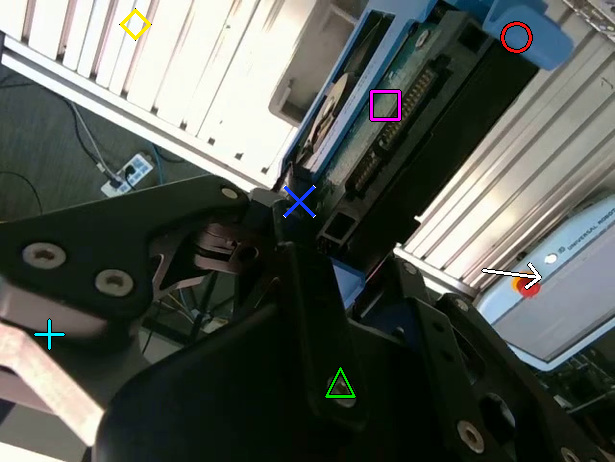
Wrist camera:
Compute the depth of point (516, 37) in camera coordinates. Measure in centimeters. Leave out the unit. 8.7
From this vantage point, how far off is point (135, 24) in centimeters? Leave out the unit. 43.3
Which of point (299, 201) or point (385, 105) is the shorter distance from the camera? point (385, 105)
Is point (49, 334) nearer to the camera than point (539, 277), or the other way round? point (49, 334)
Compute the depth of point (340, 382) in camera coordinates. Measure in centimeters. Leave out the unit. 7.0
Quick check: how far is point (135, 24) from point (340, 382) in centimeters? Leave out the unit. 49.2
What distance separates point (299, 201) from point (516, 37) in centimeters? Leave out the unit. 7.8
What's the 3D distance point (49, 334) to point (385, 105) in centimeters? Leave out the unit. 10.1
